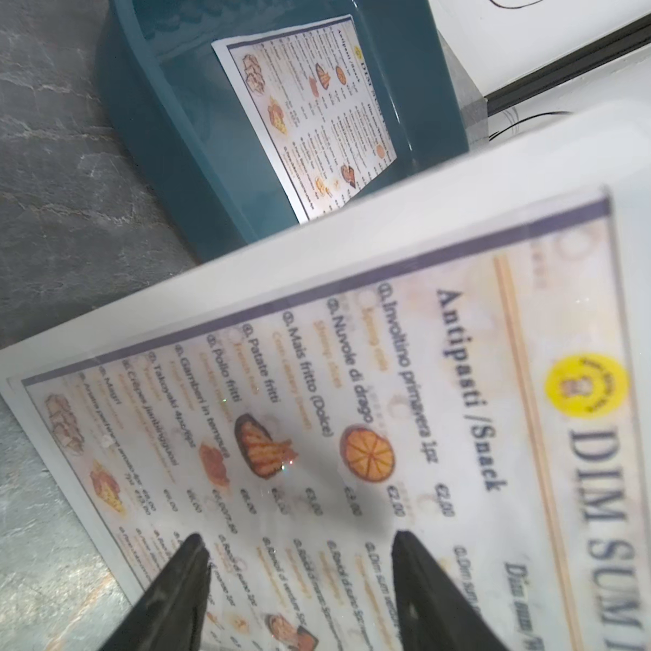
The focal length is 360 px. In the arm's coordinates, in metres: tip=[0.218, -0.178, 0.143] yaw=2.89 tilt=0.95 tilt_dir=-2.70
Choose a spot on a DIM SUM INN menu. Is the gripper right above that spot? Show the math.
DIM SUM INN menu: at (419, 396)
Spot straight below the gripper: (224, 502)
Error right in the picture ≈ 0.007 m
Error up in the picture ≈ 0.035 m
Picture right, in the arm's axes = (cos(yaw), sin(yaw)) = (cos(2.89), sin(2.89)) = (-0.969, 0.249)
Picture up, in the arm's axes = (-sin(yaw), cos(yaw)) = (-0.249, -0.969)
Move = error right · picture right + error up · picture up = 0.007 · (-0.969, 0.249) + 0.035 · (-0.249, -0.969) = (-0.015, -0.032) m
Target = tip + move = (0.218, -0.178) + (-0.015, -0.032) = (0.203, -0.210) m
Distance to move = √((-0.015)² + (-0.032)²) = 0.035 m
Lined up (within 0.02 m)? 0.035 ≥ 0.02, so no
